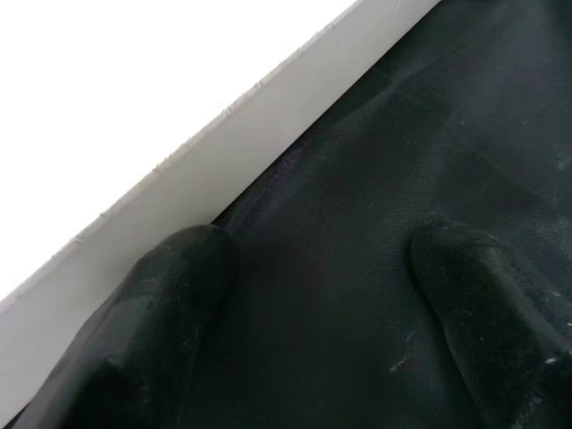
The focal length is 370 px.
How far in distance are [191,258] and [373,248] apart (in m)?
0.05

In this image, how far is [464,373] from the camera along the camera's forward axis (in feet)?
0.24

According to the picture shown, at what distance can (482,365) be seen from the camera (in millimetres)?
66

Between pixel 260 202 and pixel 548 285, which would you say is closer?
pixel 548 285

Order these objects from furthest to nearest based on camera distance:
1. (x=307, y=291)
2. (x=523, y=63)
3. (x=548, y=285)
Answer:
(x=523, y=63)
(x=307, y=291)
(x=548, y=285)

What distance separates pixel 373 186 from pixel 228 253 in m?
0.05

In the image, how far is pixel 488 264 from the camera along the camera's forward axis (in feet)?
0.22

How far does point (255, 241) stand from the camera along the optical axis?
10.3cm

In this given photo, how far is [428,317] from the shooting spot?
3.71 inches

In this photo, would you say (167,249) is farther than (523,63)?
No

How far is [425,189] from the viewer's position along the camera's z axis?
0.365 feet

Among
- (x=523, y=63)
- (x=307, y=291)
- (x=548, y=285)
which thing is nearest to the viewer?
(x=548, y=285)

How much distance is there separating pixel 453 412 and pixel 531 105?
0.11m

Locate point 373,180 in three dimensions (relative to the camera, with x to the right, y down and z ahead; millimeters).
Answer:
(26, -10, 112)

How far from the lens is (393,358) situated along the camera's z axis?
0.09 m

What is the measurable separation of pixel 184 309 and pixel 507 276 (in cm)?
5.9

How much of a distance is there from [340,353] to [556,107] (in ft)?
0.38

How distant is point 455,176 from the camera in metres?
0.11

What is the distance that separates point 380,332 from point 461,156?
2.47 inches

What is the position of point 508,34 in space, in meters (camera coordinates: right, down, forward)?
(0.086, -0.070, 0.141)

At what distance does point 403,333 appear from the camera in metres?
0.09

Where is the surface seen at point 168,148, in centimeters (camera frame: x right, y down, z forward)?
(-2.3, -1.3, 7.1)

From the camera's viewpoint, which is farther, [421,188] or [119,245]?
[421,188]
